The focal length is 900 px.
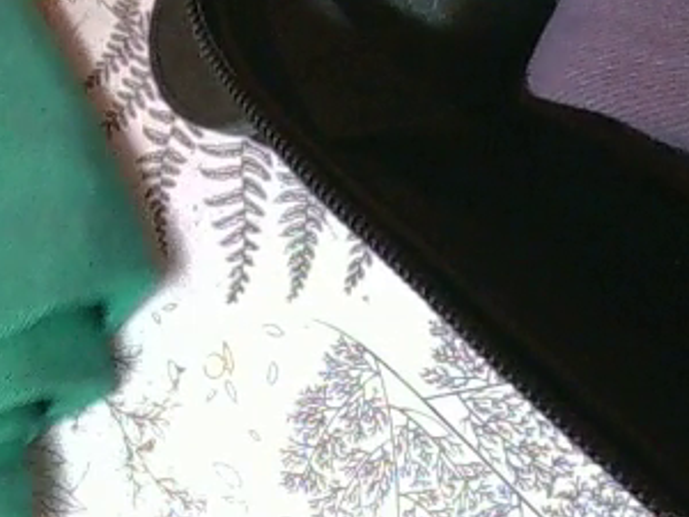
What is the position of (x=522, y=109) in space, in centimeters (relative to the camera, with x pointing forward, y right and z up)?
(18.1, 3.6, 3.0)

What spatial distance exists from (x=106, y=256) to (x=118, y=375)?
39 millimetres

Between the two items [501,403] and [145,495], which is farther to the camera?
[145,495]

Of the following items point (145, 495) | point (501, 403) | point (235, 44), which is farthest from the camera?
point (145, 495)

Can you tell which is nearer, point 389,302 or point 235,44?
point 235,44

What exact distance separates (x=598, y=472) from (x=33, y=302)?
0.533 ft

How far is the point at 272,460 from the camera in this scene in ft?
0.82

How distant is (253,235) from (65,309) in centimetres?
5.9

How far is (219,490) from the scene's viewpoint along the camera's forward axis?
0.841 feet

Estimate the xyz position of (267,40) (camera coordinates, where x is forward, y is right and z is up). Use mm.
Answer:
(161, -14, 39)

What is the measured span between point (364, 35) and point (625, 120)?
5.1cm

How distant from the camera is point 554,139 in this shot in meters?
0.18

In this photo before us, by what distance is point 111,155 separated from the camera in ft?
0.94

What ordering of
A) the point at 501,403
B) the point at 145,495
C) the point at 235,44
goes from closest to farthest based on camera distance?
the point at 235,44 → the point at 501,403 → the point at 145,495

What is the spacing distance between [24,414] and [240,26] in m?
0.16

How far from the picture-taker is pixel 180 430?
26.4 cm

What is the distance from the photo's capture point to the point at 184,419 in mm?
265

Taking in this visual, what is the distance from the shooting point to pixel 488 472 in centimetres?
22.9

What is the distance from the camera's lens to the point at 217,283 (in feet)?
0.88

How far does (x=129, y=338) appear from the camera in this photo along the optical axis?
0.28m

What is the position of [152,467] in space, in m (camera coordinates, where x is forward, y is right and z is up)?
(0.266, -0.057, -0.063)

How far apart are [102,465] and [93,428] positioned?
0.039 ft
